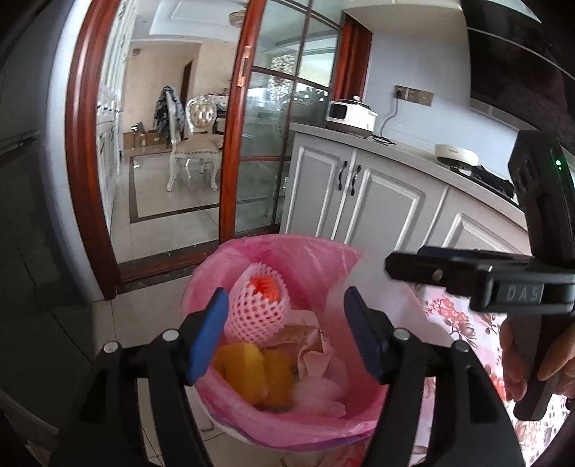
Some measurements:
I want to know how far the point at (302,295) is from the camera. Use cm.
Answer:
Maybe 32.7 cm.
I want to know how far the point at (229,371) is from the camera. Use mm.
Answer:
Roughly 192 mm from the viewpoint.
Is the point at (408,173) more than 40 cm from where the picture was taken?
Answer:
yes
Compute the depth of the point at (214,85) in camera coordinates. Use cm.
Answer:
It's 364.2 cm away.
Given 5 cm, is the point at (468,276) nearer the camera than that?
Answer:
no
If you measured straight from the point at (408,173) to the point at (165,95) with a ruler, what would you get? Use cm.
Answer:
Just about 223.0 cm.
